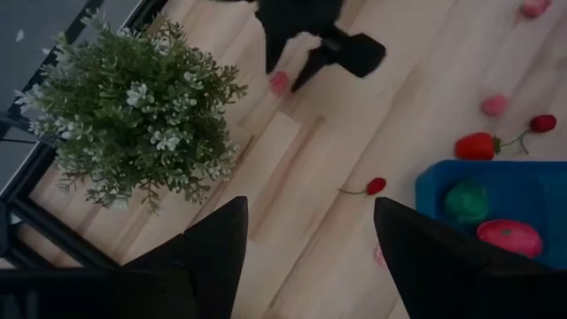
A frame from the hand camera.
The plant at (130, 97) lies to the gripper's left.
The red strawberry at (477, 147) lies roughly 35.3 centimeters from the fingertips.
Only counting the approach direction, the plant at (130, 97) is forward of the fingertip plane by 12.5 centimeters.
The tool-frame vertical offset from the gripper line to the plant at (130, 97) comes out to 2.8 centimeters up.
